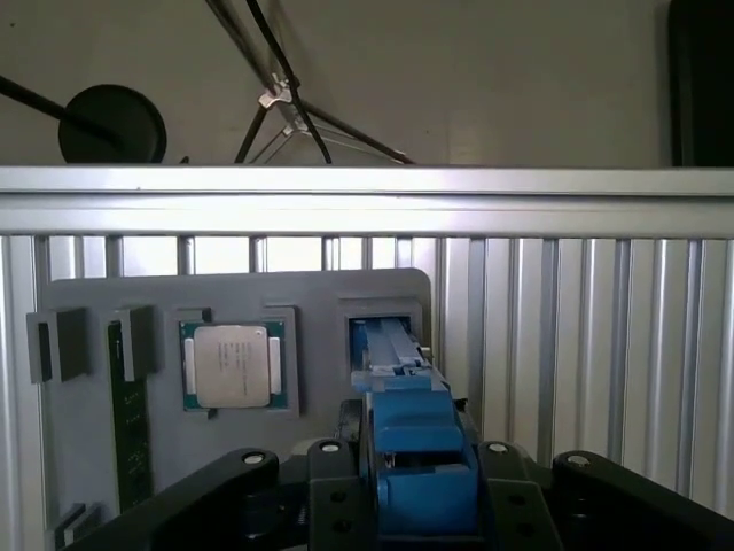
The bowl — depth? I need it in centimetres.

I don't see a bowl.

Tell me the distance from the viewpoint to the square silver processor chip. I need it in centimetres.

23.0 centimetres.

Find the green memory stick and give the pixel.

(x=130, y=426)

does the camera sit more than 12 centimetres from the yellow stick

No yellow stick in view, so I can't say.

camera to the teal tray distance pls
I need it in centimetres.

The camera can't see the teal tray from here.

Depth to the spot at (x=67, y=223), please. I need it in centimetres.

24.6 centimetres.

